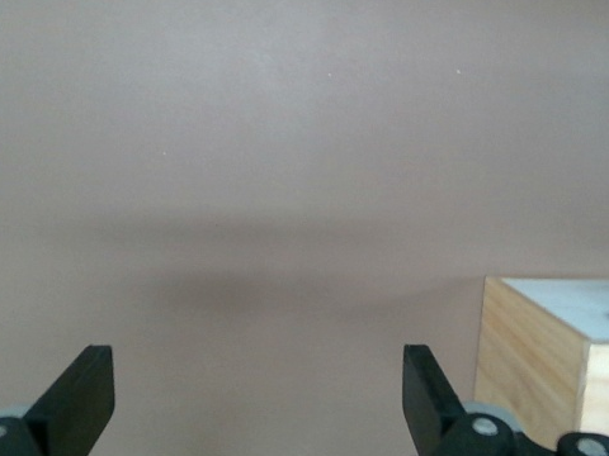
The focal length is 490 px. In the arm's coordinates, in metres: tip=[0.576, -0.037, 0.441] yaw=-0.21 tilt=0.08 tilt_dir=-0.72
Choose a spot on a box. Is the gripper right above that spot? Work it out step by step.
Box: at (570, 370)
Going straight down, the gripper lands at: (257, 175)
Gap right in the image ≈ 0.297 m
Gap up in the image ≈ -0.175 m
Image right, in the arm's axes = (cos(yaw), sin(yaw)) = (cos(-0.21), sin(-0.21)) = (0.978, -0.208)
Image up, in the arm's axes = (-sin(yaw), cos(yaw)) = (0.208, 0.978)
Move = gap right × image right + gap up × image up = 0.297 × (0.978, -0.208) + (-0.175) × (0.208, 0.978) = (0.254, -0.233) m
Target = tip + move = (0.576, -0.037) + (0.254, -0.233) = (0.830, -0.270) m
Length of the move = √(0.254² + (-0.233)²) = 0.345 m
Lined up (within 0.02 m)? 0.345 ≥ 0.02, so no
